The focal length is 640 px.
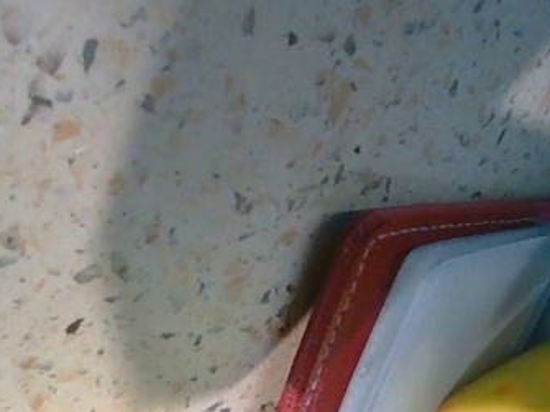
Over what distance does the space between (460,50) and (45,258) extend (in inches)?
2.65

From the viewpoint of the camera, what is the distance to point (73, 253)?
0.068 metres

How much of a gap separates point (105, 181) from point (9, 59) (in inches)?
0.67

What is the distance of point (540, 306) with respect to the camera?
0.158 m

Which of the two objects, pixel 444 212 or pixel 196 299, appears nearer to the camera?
pixel 196 299

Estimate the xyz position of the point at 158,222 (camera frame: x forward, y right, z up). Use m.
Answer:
(0.075, -0.014, -0.002)

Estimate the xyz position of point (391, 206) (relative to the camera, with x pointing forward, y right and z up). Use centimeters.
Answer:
(10.5, 1.8, 0.0)

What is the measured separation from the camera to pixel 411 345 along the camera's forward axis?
119 mm

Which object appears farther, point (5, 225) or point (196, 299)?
point (196, 299)

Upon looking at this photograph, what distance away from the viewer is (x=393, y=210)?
3.90 inches

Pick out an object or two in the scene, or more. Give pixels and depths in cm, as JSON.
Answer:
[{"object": "holder", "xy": [366, 302], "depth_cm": 10.3}]

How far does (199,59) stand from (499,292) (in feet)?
0.301

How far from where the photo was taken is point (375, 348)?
0.110 m

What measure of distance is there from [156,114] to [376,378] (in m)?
0.069

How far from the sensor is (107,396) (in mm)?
81

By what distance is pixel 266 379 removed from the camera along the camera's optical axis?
10.4cm

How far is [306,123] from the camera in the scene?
8.4 centimetres
